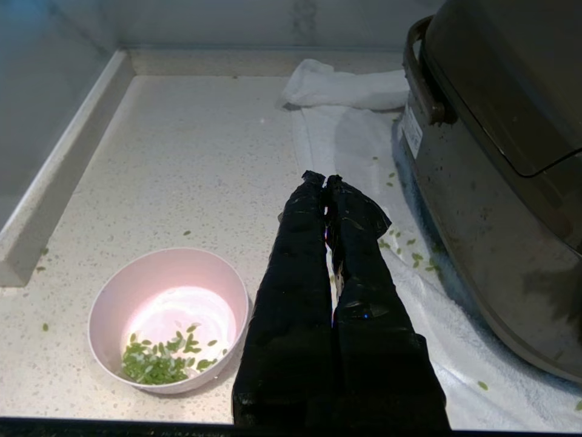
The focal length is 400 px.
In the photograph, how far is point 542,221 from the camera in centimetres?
21.8

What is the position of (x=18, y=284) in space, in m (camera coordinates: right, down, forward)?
(-0.249, 0.060, 0.352)

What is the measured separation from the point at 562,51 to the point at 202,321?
323mm

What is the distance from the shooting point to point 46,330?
326 millimetres

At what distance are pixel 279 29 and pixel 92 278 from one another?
1.510 feet

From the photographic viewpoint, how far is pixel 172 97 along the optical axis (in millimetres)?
587

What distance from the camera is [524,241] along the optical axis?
244mm

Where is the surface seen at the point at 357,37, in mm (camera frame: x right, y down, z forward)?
(106, -285, 623)

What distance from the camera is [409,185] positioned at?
0.45 metres

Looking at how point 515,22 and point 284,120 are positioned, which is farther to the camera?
point 284,120

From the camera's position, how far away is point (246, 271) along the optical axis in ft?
1.22

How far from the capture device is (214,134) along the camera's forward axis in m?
0.53

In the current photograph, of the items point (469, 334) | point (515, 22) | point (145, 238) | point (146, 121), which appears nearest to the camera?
point (515, 22)

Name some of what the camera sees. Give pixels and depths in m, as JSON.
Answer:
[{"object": "table", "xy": [185, 158], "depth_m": 0.489}, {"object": "white towel", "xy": [342, 91], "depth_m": 0.570}, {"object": "bowl", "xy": [106, 340], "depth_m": 0.298}]

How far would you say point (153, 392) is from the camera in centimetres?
29.4

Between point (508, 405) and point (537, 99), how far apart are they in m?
0.22

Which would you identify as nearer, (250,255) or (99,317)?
(99,317)

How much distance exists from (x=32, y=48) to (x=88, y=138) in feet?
0.38
